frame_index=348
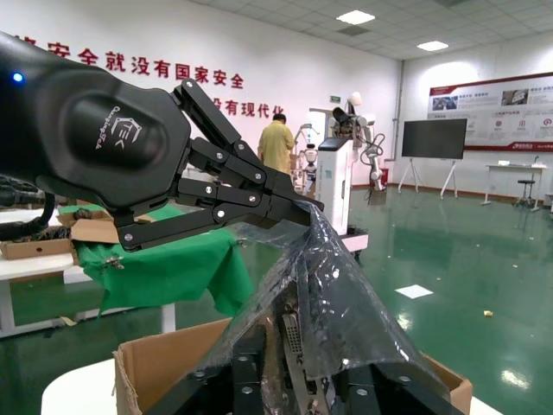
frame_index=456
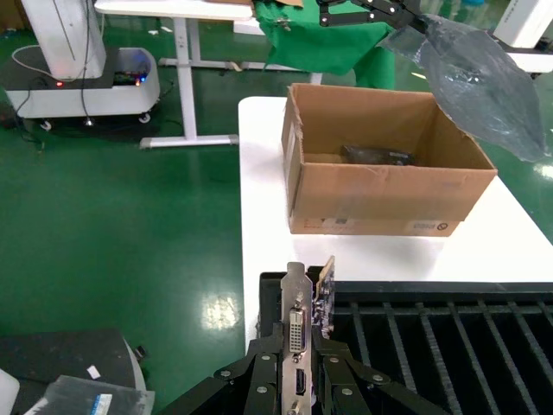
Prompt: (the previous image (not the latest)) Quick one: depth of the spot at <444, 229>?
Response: 4.51 m

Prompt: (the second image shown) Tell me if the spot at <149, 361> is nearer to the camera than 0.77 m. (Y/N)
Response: N

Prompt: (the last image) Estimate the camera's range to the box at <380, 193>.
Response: 0.54 m

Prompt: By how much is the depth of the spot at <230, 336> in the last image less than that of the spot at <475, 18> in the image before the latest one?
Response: 4.43 m

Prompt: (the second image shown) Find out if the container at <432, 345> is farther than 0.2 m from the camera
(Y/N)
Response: Y

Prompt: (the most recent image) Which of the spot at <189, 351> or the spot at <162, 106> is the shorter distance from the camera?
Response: The spot at <189, 351>

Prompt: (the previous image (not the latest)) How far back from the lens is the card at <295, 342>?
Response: 0.14 m

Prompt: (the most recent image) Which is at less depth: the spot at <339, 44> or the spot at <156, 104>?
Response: The spot at <339, 44>

